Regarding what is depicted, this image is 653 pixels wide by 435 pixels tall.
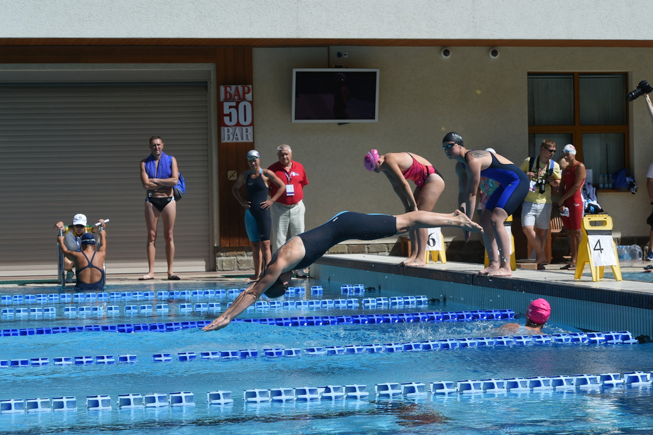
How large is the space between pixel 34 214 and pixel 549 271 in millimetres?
11926

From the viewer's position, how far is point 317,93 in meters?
26.7

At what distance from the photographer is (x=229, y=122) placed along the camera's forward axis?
2652cm

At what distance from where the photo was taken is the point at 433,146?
91.2 ft

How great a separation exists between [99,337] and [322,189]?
13.7 metres

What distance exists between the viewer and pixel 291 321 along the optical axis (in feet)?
49.9

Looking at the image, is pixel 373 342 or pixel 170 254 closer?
pixel 373 342

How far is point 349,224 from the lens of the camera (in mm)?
12328

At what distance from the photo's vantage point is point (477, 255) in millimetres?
28047

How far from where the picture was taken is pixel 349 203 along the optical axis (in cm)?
2773

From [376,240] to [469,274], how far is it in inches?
419

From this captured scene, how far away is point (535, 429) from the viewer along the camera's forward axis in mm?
7539

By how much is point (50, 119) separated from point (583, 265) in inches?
551

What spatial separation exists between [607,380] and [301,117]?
17545 mm

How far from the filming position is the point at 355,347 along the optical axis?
40.4 ft

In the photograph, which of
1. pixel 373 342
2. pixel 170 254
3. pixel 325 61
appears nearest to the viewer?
pixel 373 342

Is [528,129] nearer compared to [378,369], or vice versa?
[378,369]

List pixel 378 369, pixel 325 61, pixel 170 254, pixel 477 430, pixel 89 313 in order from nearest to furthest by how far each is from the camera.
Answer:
pixel 477 430 < pixel 378 369 < pixel 89 313 < pixel 170 254 < pixel 325 61

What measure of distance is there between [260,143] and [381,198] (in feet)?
7.68

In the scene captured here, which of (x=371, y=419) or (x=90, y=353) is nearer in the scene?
(x=371, y=419)

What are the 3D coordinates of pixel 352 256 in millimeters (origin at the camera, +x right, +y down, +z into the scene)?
(391, 589, 25500)

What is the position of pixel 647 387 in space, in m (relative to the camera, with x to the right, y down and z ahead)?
(1.78, 0.94, 9.34)

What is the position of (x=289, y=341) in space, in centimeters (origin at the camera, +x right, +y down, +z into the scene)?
(-30, 99, 1349)
